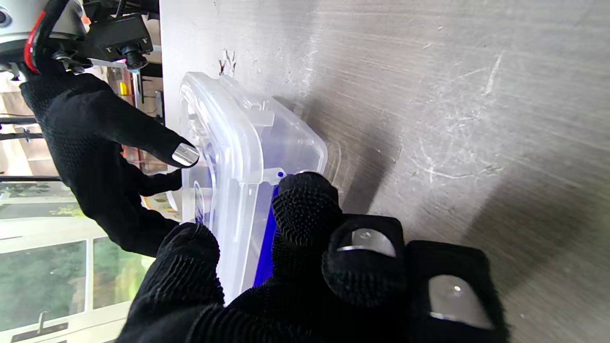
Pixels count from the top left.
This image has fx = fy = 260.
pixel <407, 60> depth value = 12.7 centimetres
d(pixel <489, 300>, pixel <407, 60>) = 10.8 centimetres
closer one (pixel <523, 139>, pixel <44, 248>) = pixel <523, 139>
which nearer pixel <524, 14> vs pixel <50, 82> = pixel <524, 14>
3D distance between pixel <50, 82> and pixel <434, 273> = 27.9 centimetres
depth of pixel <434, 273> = 8.0 centimetres
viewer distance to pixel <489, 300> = 7.3 centimetres
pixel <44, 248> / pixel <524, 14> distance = 84.4 centimetres
